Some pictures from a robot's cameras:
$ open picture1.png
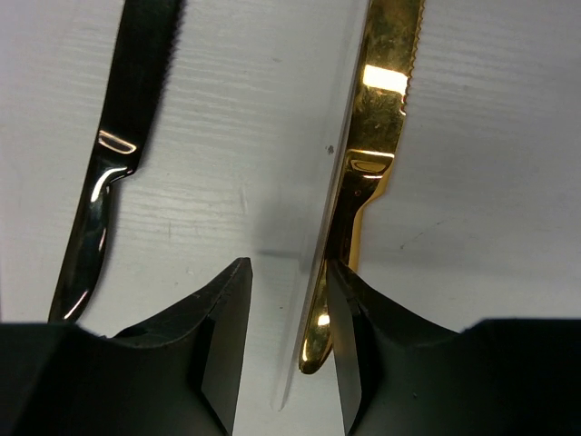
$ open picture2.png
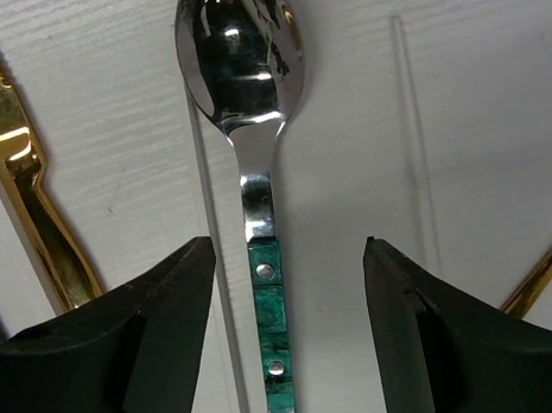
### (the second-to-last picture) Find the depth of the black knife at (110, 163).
Close to 14.4 cm.

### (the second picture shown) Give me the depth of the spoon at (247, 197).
I'd estimate 17.0 cm.

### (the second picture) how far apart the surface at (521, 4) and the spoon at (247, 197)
Roughly 11.5 cm in a straight line.

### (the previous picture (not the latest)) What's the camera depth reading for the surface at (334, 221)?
I'd say 14.9 cm.

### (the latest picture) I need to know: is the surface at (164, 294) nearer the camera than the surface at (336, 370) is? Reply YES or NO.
YES.

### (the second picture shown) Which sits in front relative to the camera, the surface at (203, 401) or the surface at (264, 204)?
I'd say the surface at (264, 204).

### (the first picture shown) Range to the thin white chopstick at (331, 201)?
14.6 cm or so.

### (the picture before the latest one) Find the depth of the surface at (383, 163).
About 13.7 cm from the camera.

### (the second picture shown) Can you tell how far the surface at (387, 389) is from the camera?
11.4 cm or so.

